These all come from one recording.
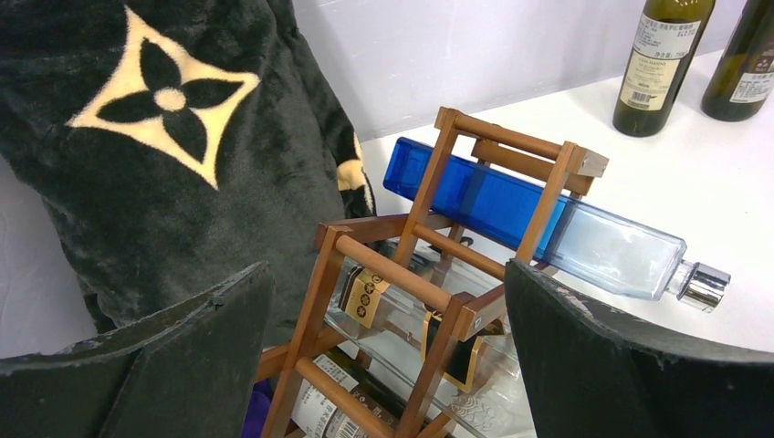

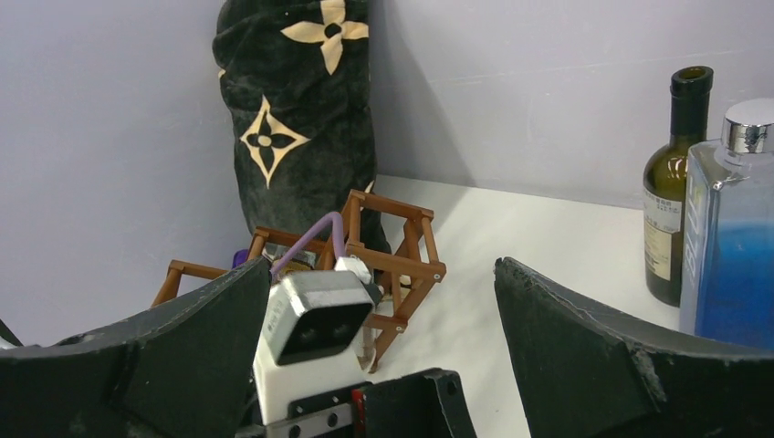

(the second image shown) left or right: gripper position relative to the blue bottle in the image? left
